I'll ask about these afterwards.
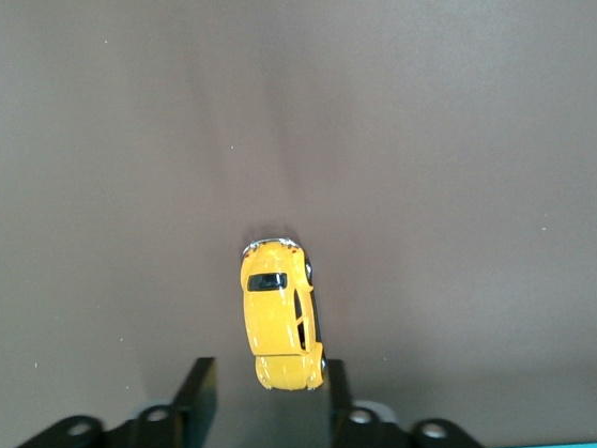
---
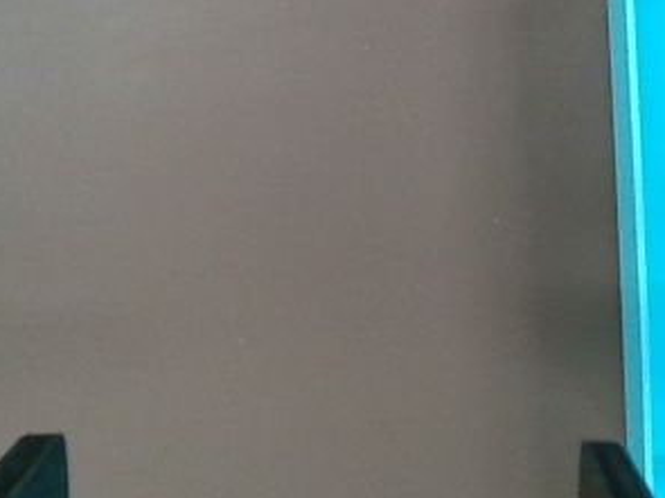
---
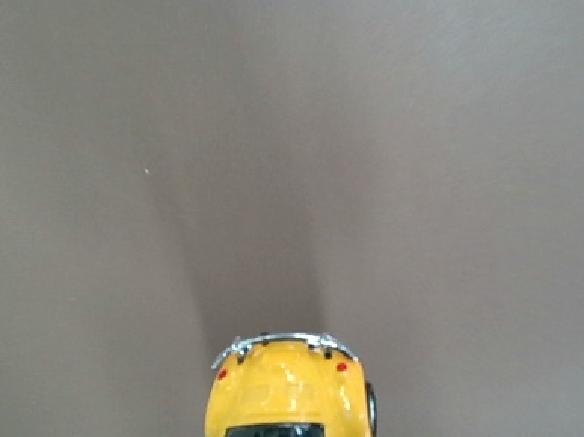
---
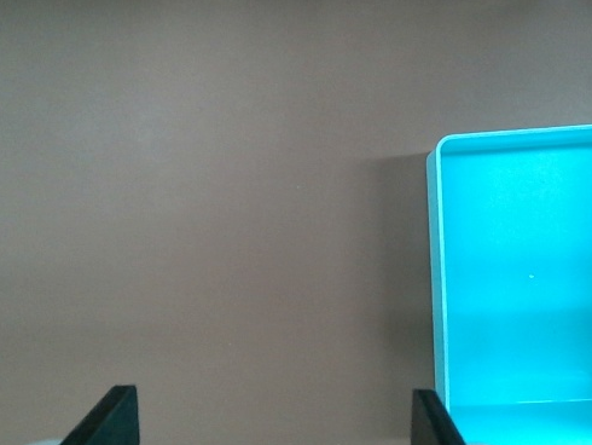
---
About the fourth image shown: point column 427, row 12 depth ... 505 mm
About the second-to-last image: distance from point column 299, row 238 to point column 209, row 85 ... 70 mm
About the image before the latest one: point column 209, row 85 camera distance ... 237 mm
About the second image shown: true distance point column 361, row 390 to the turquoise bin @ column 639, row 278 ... 205 mm
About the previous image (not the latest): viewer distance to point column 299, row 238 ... 235 mm
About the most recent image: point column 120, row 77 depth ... 542 mm
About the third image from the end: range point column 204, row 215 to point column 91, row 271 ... 84 mm
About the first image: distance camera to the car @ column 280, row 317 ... 256 mm
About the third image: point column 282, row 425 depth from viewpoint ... 144 mm
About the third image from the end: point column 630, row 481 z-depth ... 133 mm
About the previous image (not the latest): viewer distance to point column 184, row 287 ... 244 mm
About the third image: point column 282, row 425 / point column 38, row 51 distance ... 185 mm
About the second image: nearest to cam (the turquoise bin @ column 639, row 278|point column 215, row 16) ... the turquoise bin @ column 639, row 278
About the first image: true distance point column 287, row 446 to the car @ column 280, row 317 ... 126 mm
